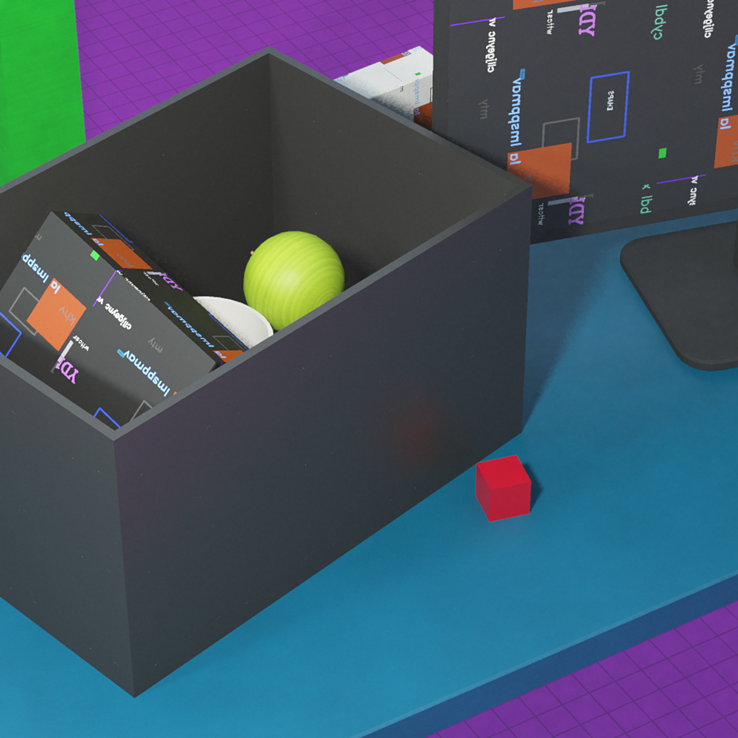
<question>Between the spot at 112,122 and the cube at 502,488, what's closest to the camera?
[A] the spot at 112,122
[B] the cube at 502,488</question>
<answer>B</answer>
<question>The spot at 667,97 to the box at 105,321, how far?
[A] 1.6 feet
[B] 2.3 feet
[C] 1.1 feet</question>
<answer>A</answer>
<question>Give the depth of the box at 105,321 relative to the camera.
[A] 2.6 feet
[B] 5.5 feet</question>
<answer>B</answer>
<question>How far from the camera would you say the spot at 319,90 is?
[A] 6.3 feet
[B] 4.0 feet</question>
<answer>A</answer>
<question>Camera distance of the spot at 609,308?
[A] 11.9 feet
[B] 6.8 feet</question>
<answer>B</answer>
<question>how about the spot at 649,269, is it farther than 10 feet from the camera
[A] No
[B] Yes</question>
<answer>A</answer>
<question>How far is the spot at 364,226 from where the picture was taken?
[A] 11.2 feet
[B] 6.4 feet</question>
<answer>B</answer>
<question>Estimate the camera's range to the spot at 667,97.
[A] 3.6 feet
[B] 19.8 feet
[C] 6.3 feet
[D] 11.2 feet</question>
<answer>C</answer>
